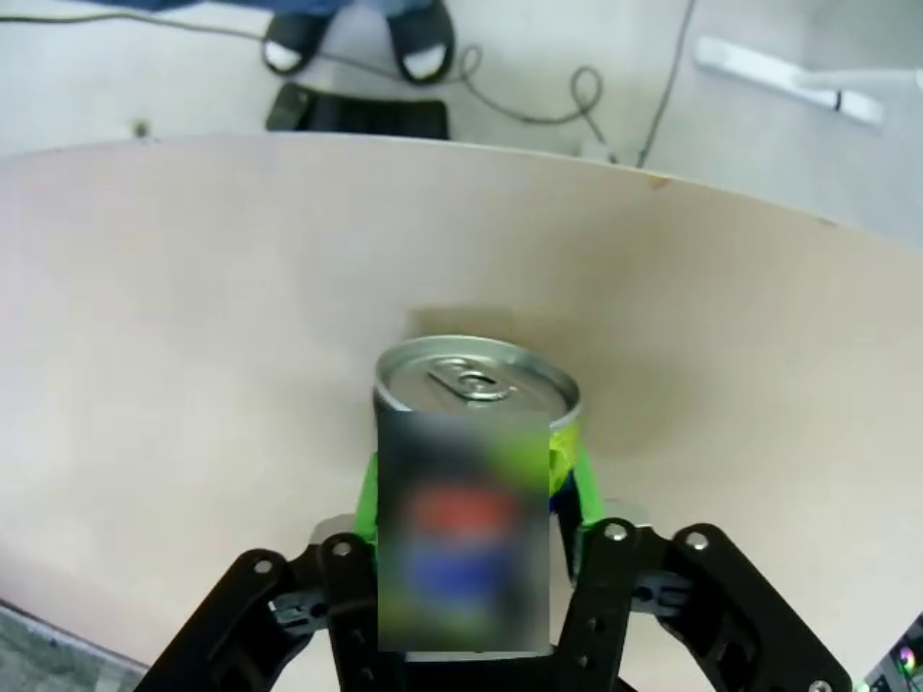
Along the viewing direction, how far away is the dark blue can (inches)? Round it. 4 inches.
